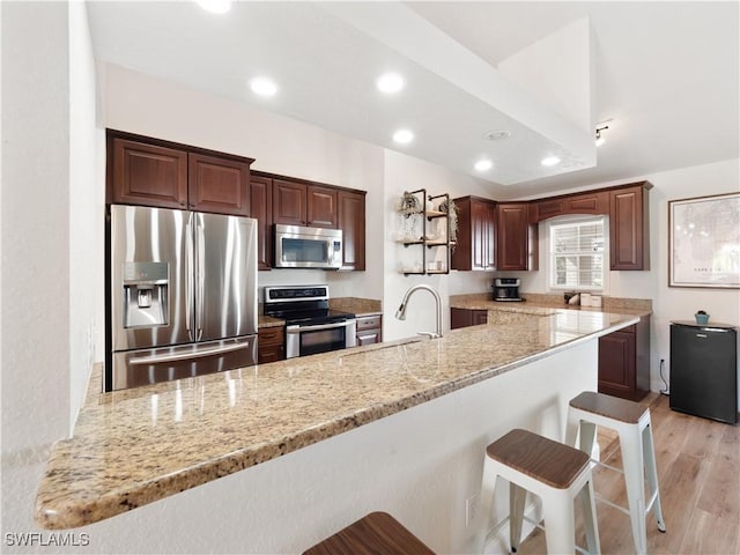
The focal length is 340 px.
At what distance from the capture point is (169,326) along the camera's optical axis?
7.68 feet

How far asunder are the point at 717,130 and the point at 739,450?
2.67m

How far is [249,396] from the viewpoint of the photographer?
2.86ft

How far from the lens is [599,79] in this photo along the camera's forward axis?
8.08 ft

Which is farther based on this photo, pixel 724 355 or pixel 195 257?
pixel 724 355

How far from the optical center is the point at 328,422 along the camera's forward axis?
720 millimetres

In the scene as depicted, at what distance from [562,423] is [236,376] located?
1906 millimetres

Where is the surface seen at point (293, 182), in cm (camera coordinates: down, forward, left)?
(-99, 352, 80)

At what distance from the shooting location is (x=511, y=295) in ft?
16.2

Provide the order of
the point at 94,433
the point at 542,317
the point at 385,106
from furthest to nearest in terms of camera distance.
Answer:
the point at 542,317
the point at 385,106
the point at 94,433

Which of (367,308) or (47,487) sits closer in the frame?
(47,487)

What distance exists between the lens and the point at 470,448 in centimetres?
140

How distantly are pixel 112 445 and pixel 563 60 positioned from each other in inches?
105

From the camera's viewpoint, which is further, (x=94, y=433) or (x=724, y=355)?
(x=724, y=355)

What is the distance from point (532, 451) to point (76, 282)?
152 centimetres

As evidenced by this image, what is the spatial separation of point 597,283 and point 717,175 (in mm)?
1550

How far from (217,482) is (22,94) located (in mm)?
857

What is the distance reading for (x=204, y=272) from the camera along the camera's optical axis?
2492 mm

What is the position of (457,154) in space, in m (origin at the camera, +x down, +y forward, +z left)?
(-0.70, 1.93, -0.50)

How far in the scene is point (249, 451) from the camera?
23.8 inches

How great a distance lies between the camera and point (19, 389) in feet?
1.86

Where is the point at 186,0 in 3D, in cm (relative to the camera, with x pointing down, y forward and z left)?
(-72, 88, 47)

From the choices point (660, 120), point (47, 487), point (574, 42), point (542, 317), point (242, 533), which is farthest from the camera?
point (660, 120)
